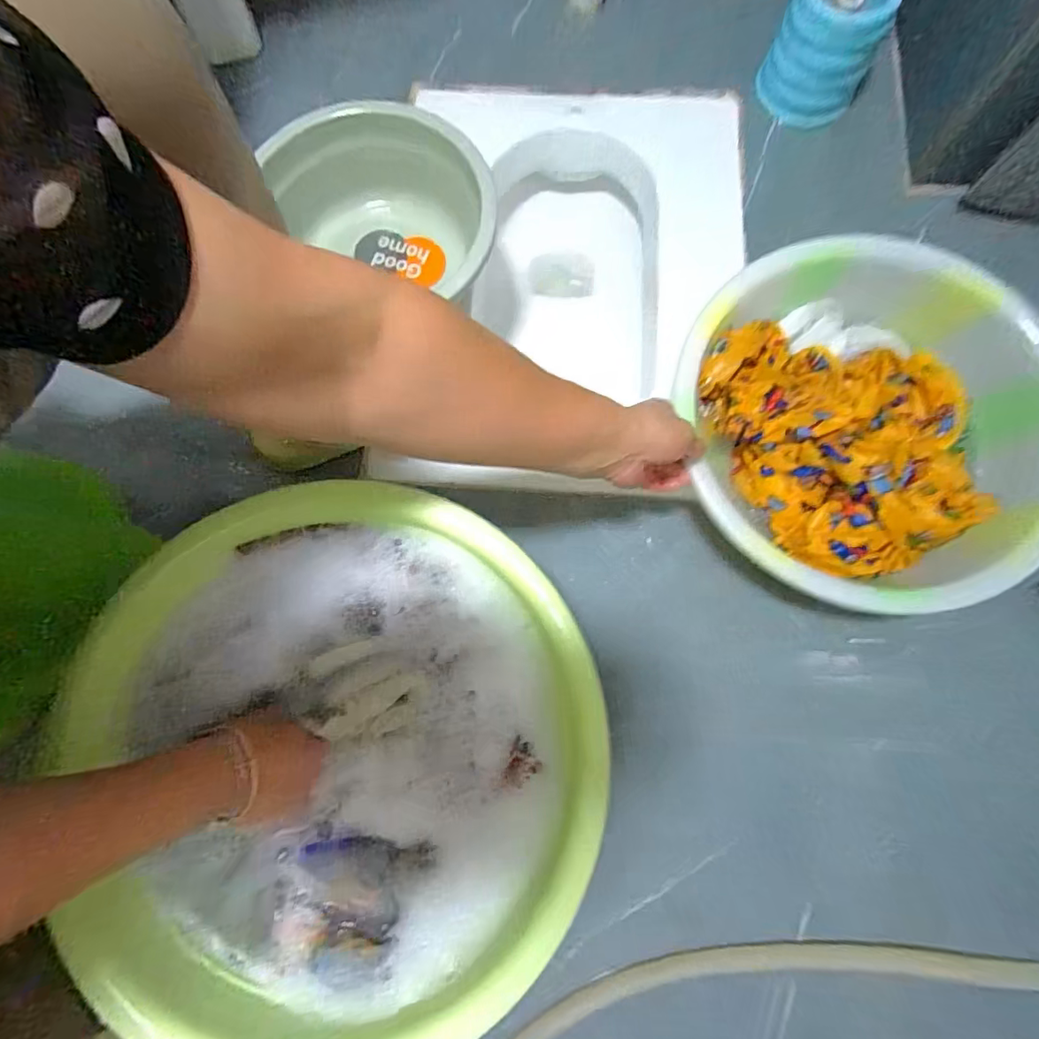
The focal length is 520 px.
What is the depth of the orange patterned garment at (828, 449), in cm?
50.9
